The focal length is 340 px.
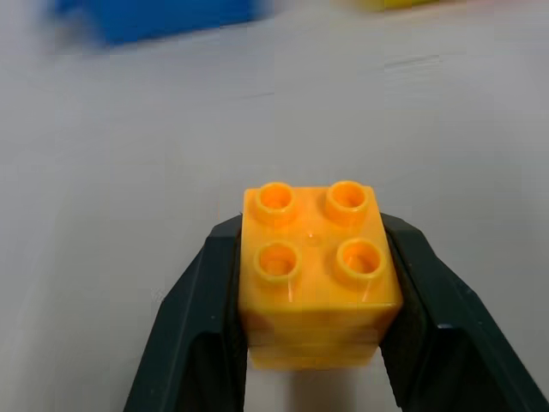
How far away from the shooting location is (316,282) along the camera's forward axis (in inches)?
2.60

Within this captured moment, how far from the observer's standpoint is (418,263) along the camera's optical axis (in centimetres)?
6.7

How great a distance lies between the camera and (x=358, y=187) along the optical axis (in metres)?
0.078

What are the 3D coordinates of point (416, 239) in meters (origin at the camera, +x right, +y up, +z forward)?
(0.031, -0.007, 0.074)

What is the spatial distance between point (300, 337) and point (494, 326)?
0.119ft

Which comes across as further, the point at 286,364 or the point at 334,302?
the point at 286,364

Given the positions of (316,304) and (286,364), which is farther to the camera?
(286,364)

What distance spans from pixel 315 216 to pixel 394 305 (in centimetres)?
2.5

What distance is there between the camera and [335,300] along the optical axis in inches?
2.50

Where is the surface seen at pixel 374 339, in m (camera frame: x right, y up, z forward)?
(0.022, -0.029, 0.074)

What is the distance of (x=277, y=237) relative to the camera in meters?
0.074

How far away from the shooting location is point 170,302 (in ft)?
0.207

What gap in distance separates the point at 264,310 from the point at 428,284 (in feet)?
0.101

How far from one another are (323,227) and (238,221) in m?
0.021

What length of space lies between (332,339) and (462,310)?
0.090 ft

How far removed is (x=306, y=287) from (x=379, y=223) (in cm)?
2.4

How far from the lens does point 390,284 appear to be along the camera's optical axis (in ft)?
0.218

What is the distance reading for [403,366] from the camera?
66 millimetres

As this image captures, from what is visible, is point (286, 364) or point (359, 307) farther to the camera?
point (286, 364)

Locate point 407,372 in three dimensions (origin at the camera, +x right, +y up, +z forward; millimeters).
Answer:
(26, -32, 64)

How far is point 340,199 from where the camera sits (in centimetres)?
7.9
